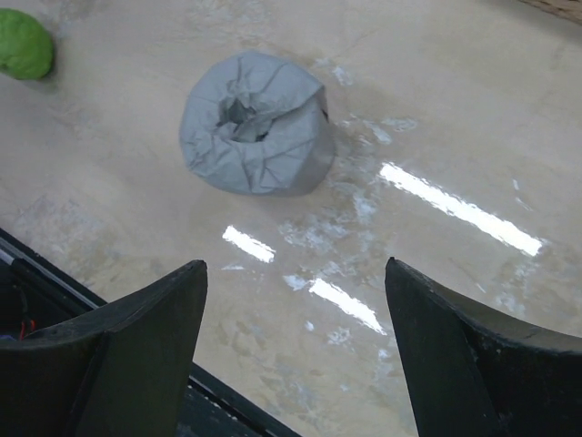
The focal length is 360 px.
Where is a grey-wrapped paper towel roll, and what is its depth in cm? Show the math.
Pixel: (255, 134)
Edge pixels: (257, 52), (257, 194)
Span in the image = 194 - 52 = 142 px
Real span: about 10.1 cm
Depth = focal length * real span / span in the image = 360 * 10.1 / 142 = 25.6 cm
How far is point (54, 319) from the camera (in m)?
0.426
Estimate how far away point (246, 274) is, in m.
0.380
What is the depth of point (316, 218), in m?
0.362
